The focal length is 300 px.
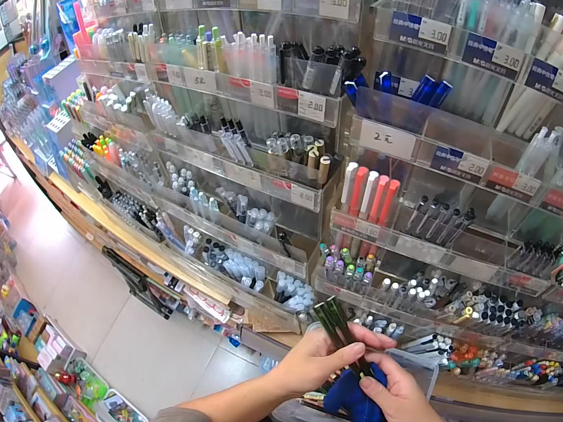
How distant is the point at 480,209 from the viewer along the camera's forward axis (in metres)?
0.286

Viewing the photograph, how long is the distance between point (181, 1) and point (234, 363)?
4.928 ft

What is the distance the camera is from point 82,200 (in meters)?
0.839

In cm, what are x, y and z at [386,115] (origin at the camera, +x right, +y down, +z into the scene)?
(9.8, -9.0, 26.2)

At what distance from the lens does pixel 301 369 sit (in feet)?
0.924

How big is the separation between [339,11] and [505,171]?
0.218 m

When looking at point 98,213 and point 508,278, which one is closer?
point 508,278

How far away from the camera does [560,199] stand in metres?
0.199

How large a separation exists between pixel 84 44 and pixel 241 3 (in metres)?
0.409

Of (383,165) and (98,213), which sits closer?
(383,165)

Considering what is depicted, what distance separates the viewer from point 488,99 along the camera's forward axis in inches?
8.84

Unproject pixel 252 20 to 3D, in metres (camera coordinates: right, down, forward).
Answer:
(-0.041, -0.215, 0.295)

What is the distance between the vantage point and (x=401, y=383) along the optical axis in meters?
0.273

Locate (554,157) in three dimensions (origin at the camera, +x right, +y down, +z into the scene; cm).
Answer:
(27.1, -4.9, 20.6)

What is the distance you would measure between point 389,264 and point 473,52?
284mm

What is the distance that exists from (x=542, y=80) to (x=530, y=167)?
84 mm

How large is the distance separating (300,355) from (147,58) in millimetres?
436

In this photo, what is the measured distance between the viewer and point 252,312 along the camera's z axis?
555mm

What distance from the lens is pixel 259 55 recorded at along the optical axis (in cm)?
27.2

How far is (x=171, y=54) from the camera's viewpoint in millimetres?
342
